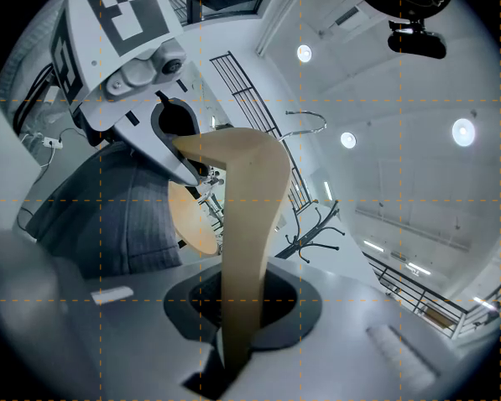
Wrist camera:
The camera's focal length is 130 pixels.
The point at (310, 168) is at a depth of 4.4 m.
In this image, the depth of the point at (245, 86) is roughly 3.2 m.
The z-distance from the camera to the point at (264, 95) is 3.3 m.
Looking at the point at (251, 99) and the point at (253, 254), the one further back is the point at (251, 99).
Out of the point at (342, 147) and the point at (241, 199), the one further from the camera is the point at (342, 147).
